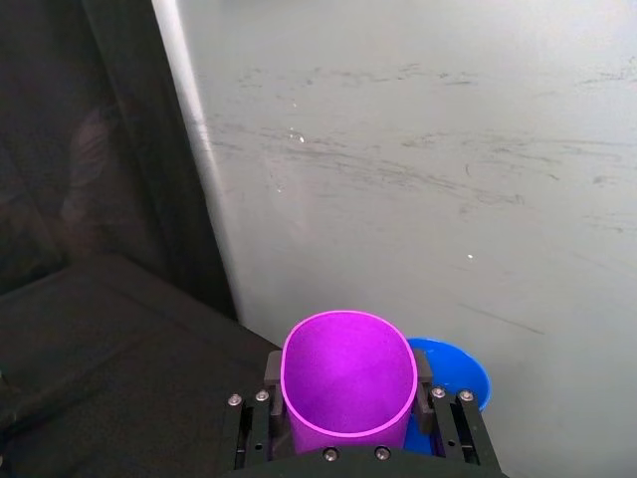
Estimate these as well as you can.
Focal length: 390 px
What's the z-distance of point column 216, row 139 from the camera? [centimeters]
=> 87.8
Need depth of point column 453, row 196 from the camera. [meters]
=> 0.537
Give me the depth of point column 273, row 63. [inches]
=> 26.2
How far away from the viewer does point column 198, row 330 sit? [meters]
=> 0.538
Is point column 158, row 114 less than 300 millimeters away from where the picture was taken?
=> Nope
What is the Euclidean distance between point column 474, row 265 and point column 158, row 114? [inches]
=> 26.0
